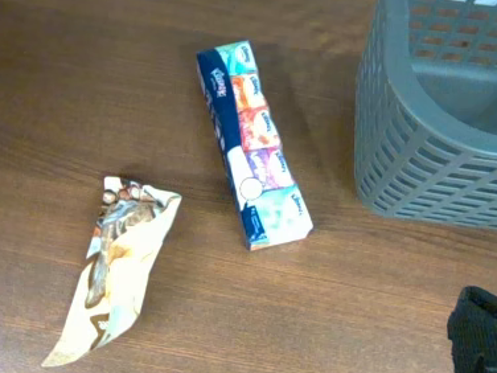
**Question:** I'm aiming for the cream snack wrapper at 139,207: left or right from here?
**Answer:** Left, judging by the image.

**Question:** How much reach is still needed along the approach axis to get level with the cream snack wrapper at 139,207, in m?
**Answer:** Around 0.338 m forward.

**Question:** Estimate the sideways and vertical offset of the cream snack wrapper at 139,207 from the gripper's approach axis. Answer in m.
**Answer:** It's 0.109 m left and 0.182 m down.

